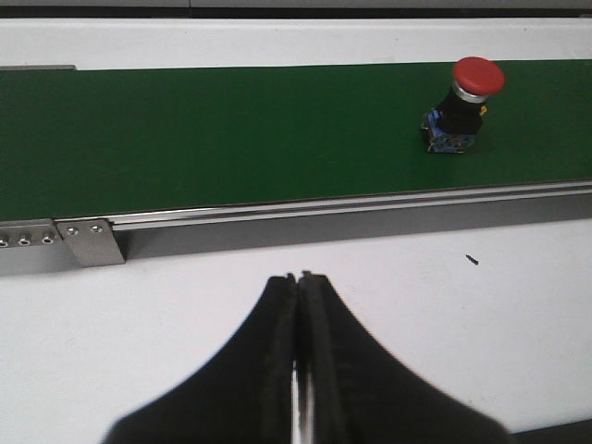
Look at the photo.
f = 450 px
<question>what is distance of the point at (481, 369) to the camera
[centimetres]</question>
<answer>35.6 cm.</answer>
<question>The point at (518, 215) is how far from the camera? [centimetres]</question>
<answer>44.4 cm.</answer>
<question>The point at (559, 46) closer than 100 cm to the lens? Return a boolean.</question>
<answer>True</answer>
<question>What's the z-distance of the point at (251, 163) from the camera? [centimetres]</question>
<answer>35.5 cm.</answer>
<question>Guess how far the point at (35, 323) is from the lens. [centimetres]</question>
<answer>33.8 cm.</answer>
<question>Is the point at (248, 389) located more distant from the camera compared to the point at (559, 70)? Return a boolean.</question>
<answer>False</answer>
